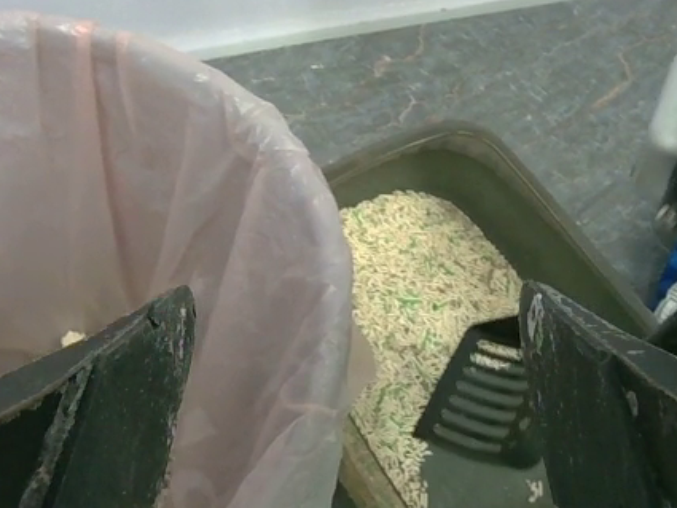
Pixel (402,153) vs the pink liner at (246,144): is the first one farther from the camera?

Yep.

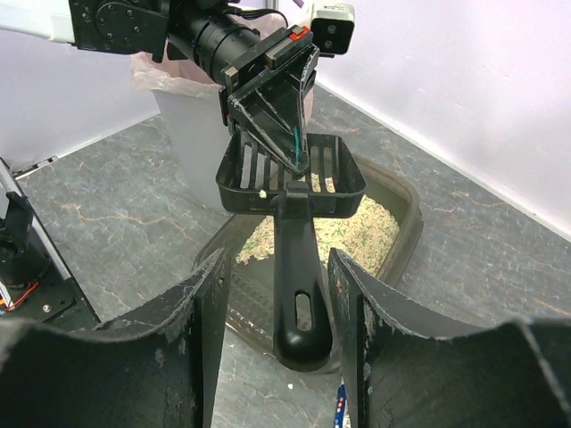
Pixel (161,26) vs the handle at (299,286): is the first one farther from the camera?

Yep.

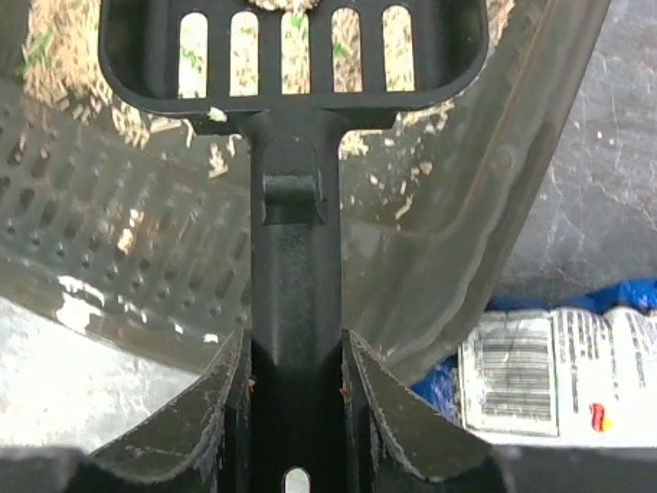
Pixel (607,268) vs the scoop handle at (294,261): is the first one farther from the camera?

Yep.

